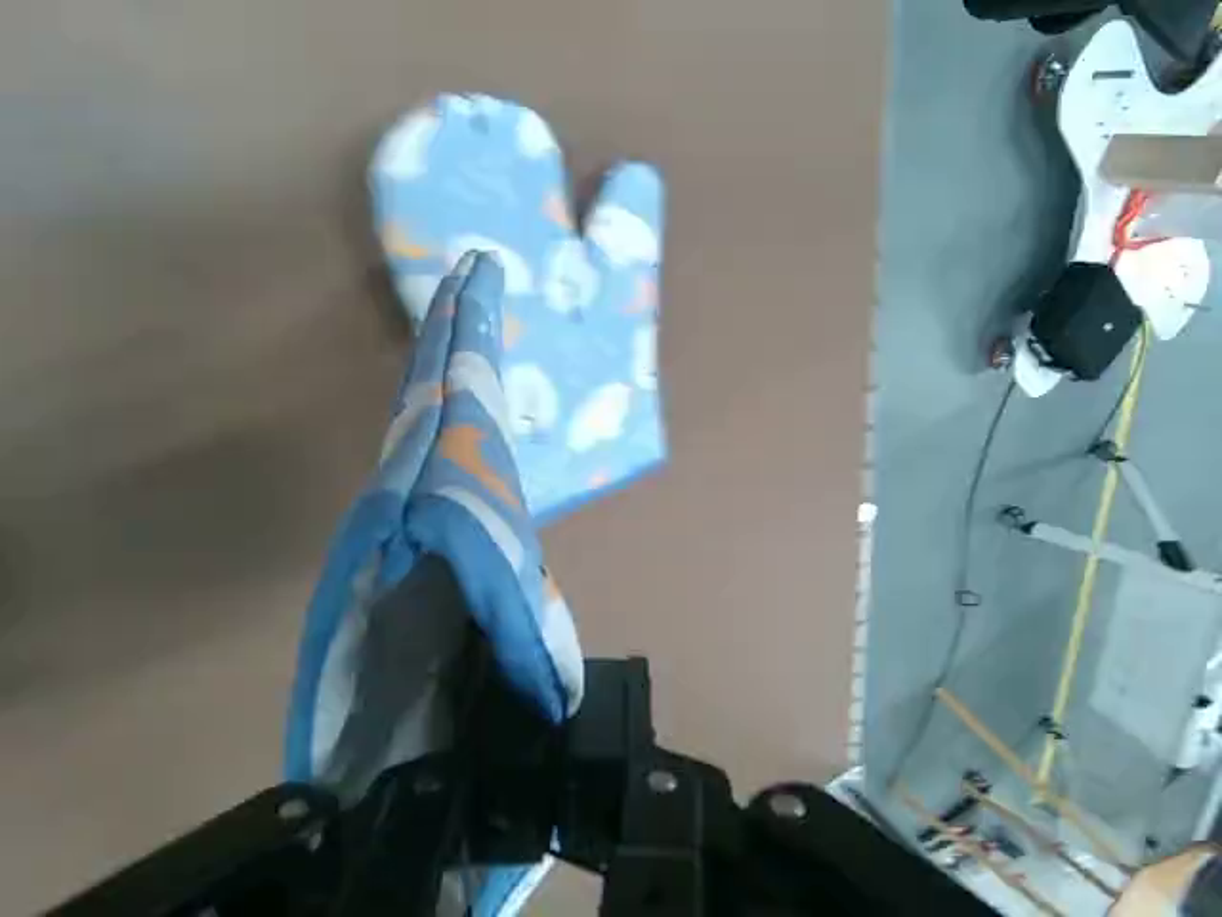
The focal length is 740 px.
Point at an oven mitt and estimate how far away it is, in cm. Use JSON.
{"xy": [468, 170], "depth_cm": 38.8}
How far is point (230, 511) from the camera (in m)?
0.42
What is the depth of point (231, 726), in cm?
46.8
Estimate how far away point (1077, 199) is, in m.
1.89
